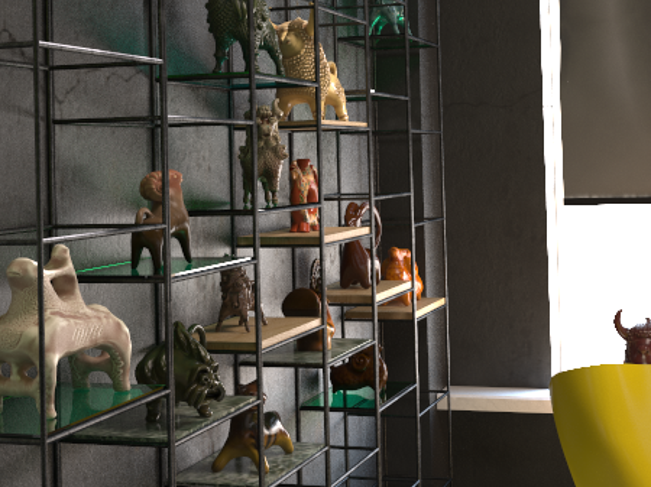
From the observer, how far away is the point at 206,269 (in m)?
2.84

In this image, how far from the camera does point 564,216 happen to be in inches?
215

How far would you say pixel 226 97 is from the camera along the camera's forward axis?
143 inches

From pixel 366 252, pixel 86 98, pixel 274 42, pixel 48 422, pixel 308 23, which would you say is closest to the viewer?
pixel 48 422

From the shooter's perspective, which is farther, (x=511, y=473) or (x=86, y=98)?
(x=511, y=473)

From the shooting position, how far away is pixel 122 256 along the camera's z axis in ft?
9.94

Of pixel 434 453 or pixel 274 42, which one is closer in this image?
pixel 274 42

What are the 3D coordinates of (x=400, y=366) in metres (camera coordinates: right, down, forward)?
(0.29, 0.48, 5.13)

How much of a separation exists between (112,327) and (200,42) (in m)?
1.16

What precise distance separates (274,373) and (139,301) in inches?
37.5

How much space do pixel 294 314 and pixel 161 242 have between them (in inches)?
40.1

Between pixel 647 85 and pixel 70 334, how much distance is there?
3279 millimetres

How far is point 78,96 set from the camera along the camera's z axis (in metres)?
2.83

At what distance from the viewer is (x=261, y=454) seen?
10.3 ft

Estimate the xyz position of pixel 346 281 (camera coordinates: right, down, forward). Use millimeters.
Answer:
(70, 122, 4283)

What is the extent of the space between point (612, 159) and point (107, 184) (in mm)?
2707

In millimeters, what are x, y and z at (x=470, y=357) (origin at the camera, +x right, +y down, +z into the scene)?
(600, 467, 5341)

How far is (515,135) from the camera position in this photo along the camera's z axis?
5213 mm

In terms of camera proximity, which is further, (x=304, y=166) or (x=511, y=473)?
(x=511, y=473)

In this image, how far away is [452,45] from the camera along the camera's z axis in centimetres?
527

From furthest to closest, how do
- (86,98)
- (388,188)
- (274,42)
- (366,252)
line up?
1. (388,188)
2. (366,252)
3. (274,42)
4. (86,98)

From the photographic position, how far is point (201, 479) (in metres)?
3.26

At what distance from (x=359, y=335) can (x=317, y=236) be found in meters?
1.29
